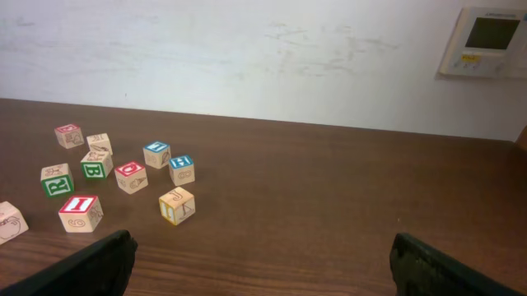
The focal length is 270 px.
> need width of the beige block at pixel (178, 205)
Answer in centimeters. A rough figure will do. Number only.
5
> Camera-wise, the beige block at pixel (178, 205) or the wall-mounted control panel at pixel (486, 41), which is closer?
beige block
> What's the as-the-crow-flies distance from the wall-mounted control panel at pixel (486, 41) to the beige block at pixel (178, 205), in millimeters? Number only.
629
